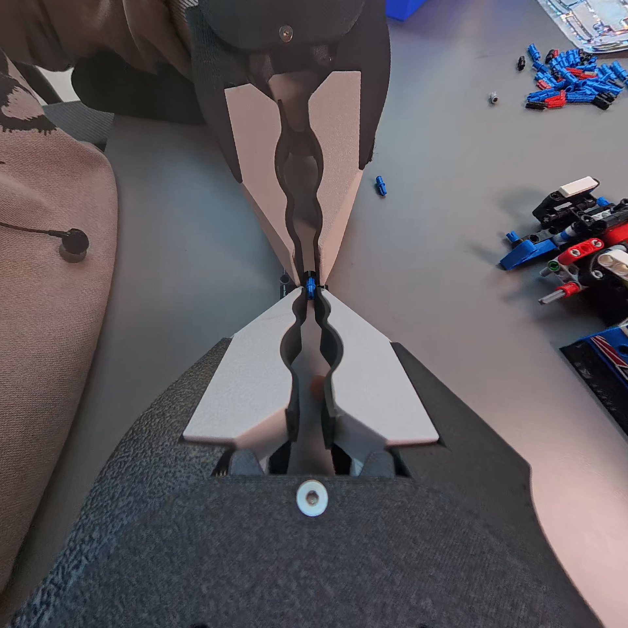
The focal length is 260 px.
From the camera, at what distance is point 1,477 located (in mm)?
113

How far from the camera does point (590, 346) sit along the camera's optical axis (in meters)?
0.152

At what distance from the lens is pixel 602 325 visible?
0.538 ft

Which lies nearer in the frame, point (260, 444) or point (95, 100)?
point (260, 444)

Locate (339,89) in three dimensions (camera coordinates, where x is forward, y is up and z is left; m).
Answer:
(0.123, 0.105, -0.012)

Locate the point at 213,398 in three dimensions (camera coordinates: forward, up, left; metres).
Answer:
(0.073, -0.024, 0.028)

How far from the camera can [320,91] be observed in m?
0.123

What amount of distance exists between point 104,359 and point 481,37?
47.1 cm

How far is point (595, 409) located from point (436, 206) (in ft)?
0.521

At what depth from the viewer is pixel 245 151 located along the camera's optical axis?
0.431 feet

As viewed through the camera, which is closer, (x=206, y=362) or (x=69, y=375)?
(x=206, y=362)

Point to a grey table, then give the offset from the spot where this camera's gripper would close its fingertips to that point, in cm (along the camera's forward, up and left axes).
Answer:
(441, 169), offset (6.3, 10.3, -10.4)

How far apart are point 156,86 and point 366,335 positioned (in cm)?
29.4

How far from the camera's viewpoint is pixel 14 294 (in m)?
0.136

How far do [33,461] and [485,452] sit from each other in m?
0.185

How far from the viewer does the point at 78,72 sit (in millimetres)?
245

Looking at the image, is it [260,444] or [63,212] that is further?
[63,212]

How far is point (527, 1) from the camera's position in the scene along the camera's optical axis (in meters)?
0.317
